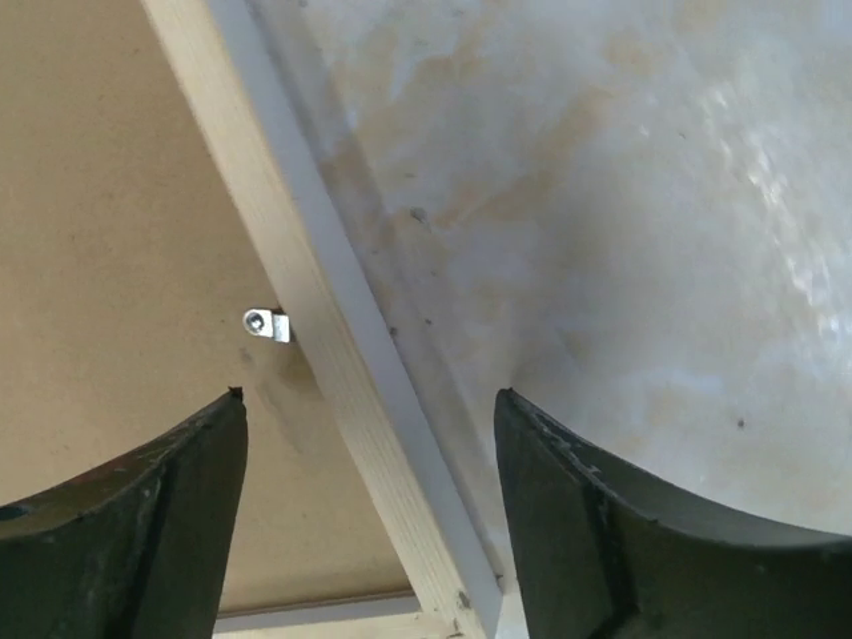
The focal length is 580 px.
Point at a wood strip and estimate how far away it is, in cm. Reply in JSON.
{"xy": [211, 40], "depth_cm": 13.3}
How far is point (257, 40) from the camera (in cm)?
14.3
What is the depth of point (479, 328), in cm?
14.9
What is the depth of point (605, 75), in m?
0.12
